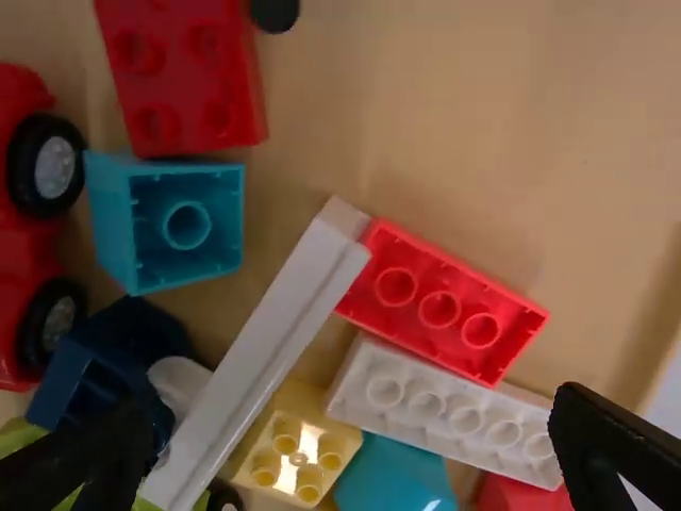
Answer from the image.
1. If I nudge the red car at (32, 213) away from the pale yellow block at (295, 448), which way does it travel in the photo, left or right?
left
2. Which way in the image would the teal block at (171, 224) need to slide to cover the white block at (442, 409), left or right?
right
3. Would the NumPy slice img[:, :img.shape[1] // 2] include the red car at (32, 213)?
yes
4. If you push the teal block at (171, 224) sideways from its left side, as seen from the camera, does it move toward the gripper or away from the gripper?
toward the gripper
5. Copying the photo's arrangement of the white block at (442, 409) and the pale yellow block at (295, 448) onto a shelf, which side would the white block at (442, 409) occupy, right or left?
right
